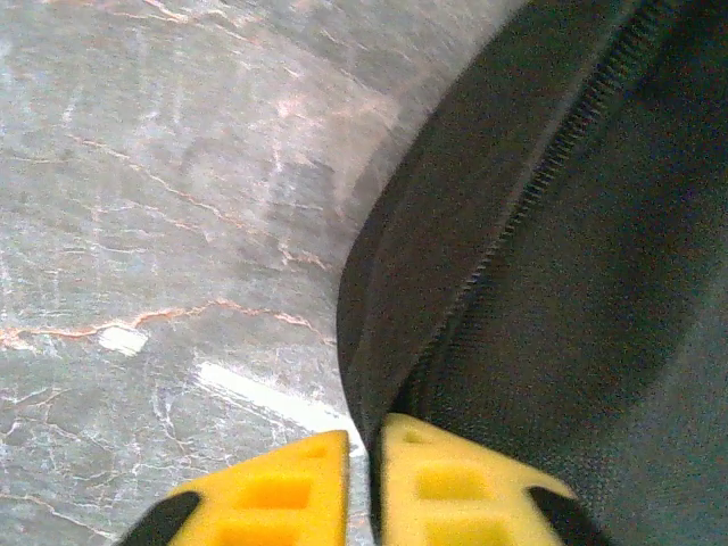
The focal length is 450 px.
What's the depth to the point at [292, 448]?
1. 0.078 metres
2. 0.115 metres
1.
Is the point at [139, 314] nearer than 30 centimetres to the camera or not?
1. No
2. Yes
2.
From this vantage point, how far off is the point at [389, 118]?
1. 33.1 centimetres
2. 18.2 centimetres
2.
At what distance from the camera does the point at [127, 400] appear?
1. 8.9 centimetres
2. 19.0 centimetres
2.
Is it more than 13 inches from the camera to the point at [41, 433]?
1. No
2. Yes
1.
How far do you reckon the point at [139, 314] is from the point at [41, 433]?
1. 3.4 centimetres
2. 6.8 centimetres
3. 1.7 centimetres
2.
